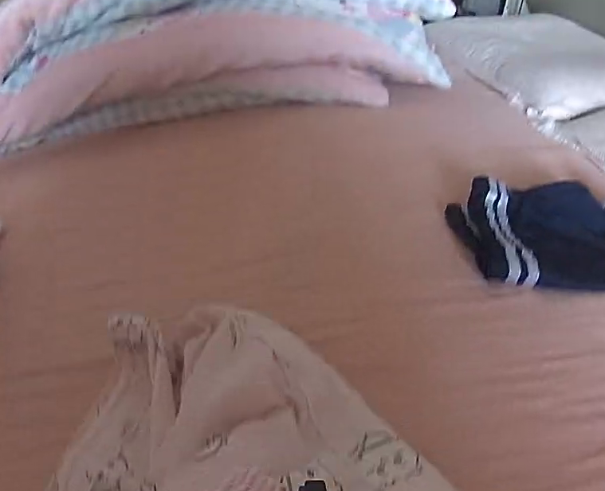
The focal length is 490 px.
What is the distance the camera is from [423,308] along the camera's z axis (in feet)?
1.068

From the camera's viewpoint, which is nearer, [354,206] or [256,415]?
[256,415]

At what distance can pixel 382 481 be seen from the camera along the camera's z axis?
0.205m

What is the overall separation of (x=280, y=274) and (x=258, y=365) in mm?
127

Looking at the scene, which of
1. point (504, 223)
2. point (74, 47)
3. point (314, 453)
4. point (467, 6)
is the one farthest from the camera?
point (467, 6)

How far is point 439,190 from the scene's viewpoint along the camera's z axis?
46.0 centimetres

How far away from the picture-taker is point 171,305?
0.362 metres

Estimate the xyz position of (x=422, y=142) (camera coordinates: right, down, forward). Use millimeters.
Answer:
(138, -124, 558)

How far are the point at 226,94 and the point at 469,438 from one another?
2.002 feet

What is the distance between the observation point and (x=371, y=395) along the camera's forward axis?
0.271 meters

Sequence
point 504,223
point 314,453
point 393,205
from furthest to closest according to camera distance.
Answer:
1. point 393,205
2. point 504,223
3. point 314,453

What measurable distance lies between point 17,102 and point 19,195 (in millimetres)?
175

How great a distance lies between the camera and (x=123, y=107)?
2.406ft

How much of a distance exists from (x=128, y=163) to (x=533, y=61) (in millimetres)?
654

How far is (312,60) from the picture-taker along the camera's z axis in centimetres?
65.3

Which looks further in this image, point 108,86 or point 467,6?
point 467,6

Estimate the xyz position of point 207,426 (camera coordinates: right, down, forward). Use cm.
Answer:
(-4.8, 9.0, 23.3)

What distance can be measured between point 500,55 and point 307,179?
0.536 meters

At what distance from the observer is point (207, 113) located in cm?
74.0

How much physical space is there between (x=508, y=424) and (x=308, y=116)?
51.2cm

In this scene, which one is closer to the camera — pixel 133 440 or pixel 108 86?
pixel 133 440

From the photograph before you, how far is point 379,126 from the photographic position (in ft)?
1.982

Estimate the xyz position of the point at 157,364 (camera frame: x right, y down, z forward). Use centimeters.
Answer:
(-8.7, 7.0, 28.0)
